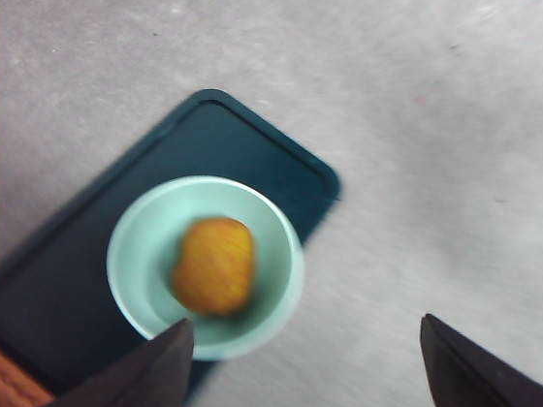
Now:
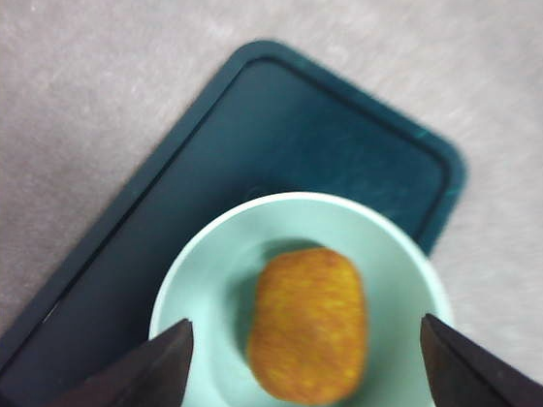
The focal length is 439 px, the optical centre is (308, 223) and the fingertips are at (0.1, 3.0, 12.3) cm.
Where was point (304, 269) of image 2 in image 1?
[216, 228]
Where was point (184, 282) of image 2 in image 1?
[136, 231]
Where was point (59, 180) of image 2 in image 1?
[57, 164]
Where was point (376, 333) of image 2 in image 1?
[260, 274]
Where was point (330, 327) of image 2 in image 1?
[226, 260]
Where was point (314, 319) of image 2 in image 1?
[217, 255]
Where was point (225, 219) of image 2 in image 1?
[167, 190]
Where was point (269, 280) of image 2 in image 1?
[192, 234]
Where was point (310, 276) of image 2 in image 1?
[219, 232]
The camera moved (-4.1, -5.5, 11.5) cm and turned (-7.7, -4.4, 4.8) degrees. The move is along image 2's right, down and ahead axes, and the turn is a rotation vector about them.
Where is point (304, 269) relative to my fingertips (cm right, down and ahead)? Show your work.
Match in image 1: (216, 228)
Lens distortion: small
Corrected for the turn = (216, 228) rotated by (7.7, 4.4, -4.8) degrees = (249, 175)
Disparity in y = 175 - 269 = -94 px
Pixels from centre = 175 - 223 = -48 px
Depth = (focal length * move down - pixels from centre * move ahead) / disparity = (439 * (-5.5) - (-48) * 11.5) / (-94) = (-2414.5 - (-552)) / (-94) = -1862.5 / (-94) = 19.8 cm
Right of the camera = (x - centre x) * depth / focal length = (304 - 308) * 19.8 / 439 = -0.2 cm
Down from the camera = (y - centre y) * depth / focal length = (269 - 223) * 19.8 / 439 = 2.1 cm
From the fingertips = (right, down, depth) - fingertips = (-0.2, 2.1, 19.8) - (0.1, 3.0, 12.3) = (-0.3, -0.9, 7.5) cm
Would closing now pinch that exact spot? no
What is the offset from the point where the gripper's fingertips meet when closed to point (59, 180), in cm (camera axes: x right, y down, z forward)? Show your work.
Match in image 1: (57, 164)
Lens distortion: small
Corrected for the turn = (57, 164) rotated by (7.7, 4.4, -4.8) degrees = (88, 126)
Disparity in y = 126 - 180 = -54 px
Pixels from centre = 126 - 223 = -97 px
Depth = (focal length * move down - pixels from centre * move ahead) / disparity = (439 * (-5.5) - (-97) * 11.5) / (-54) = (-2414.5 - (-1115.5)) / (-54) = -1299 / (-54) = 24.1 cm
Right of the camera ≈ -13.5 cm
Down from the camera ≈ -2.3 cm
From the fingertips = (right, down, depth) - fingertips = (-13.5, -2.3, 24.1) - (0.1, 3.0, 12.3) = (-13.6, -5.3, 11.8) cm
Would closing now pinch that exact spot? no
